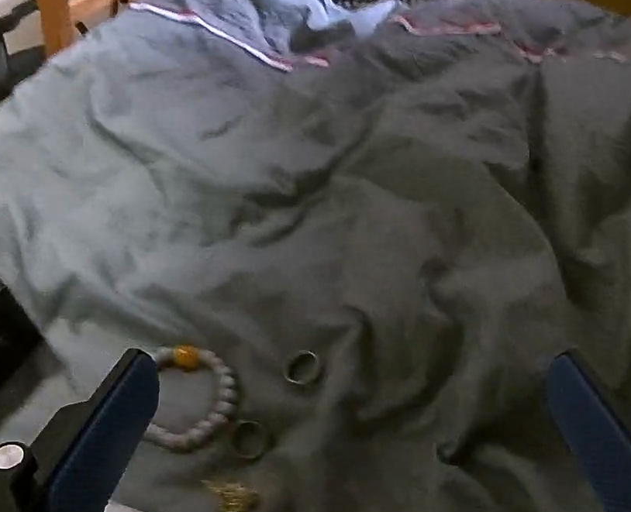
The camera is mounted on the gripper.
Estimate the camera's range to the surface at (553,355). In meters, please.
0.197
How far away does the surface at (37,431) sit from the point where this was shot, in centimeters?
23.5
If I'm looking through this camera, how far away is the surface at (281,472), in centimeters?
21.7
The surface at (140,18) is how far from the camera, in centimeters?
51.2
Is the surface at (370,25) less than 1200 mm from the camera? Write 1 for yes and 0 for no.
1
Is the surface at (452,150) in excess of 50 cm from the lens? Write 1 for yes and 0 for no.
0
